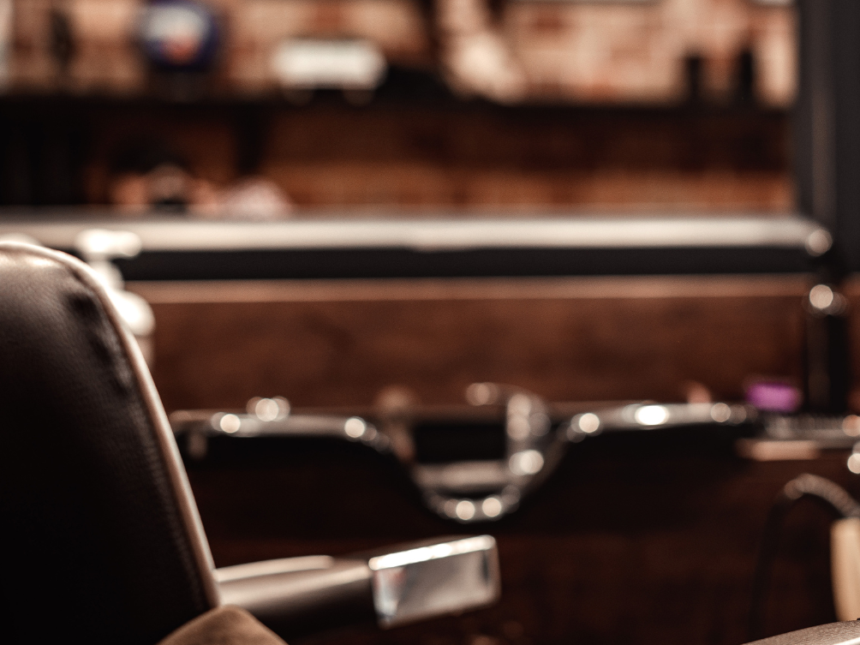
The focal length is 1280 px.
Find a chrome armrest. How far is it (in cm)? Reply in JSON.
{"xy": [367, 585], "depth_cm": 82.6}
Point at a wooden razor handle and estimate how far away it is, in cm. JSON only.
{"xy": [856, 571], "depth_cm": 94.7}
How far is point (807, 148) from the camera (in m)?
1.415
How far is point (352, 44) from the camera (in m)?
1.536
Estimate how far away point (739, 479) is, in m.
1.022
